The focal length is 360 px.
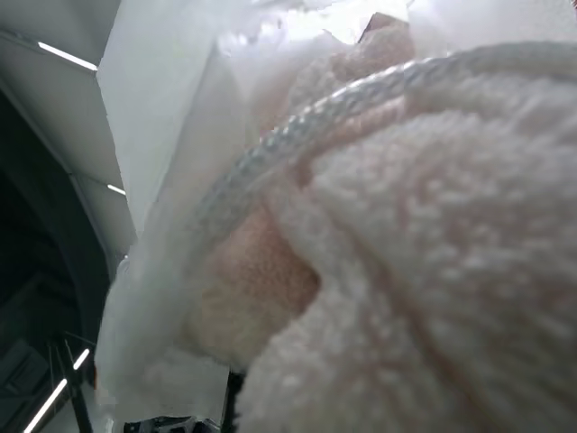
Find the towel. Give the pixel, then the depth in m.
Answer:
(433, 270), 0.066 m

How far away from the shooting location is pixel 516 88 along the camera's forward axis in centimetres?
7.3

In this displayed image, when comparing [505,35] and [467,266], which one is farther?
[505,35]

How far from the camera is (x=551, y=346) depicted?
0.073 meters

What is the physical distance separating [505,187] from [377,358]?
3.9 cm

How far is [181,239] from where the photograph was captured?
8.7 cm

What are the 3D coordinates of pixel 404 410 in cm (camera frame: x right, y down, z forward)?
(2.7, 4.0, 7.3)

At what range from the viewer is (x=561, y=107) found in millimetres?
68

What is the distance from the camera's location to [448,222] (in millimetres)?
79

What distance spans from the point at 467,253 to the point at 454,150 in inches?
1.12

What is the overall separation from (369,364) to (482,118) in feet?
0.177

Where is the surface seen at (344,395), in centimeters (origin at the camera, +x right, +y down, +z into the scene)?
(1.4, 3.5, 7.1)

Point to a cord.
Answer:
(297,136)

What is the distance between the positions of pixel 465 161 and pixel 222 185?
0.054m

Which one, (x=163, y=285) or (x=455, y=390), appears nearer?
(x=455, y=390)

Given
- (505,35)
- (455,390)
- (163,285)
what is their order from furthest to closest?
(505,35) → (163,285) → (455,390)

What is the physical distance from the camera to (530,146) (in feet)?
0.203

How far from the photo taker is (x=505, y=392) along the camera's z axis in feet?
0.247

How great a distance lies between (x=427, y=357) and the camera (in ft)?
0.214
